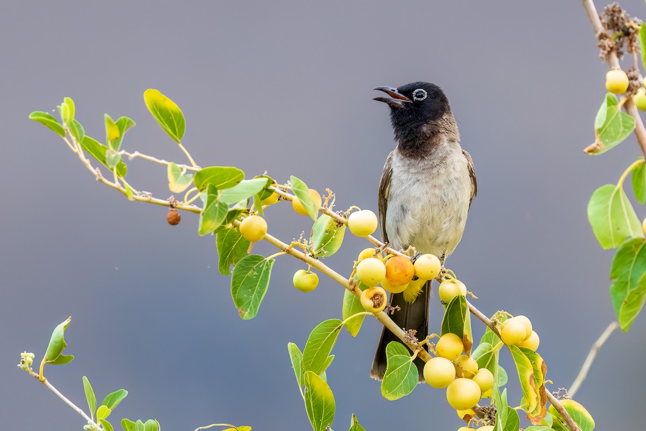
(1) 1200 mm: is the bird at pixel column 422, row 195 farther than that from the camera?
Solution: no
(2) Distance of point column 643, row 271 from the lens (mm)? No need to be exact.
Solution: 321
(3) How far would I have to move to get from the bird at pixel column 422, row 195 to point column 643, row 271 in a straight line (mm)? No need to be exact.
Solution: 258
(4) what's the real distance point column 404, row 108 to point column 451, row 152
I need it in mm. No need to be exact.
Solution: 42
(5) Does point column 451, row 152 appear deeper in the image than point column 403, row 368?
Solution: yes
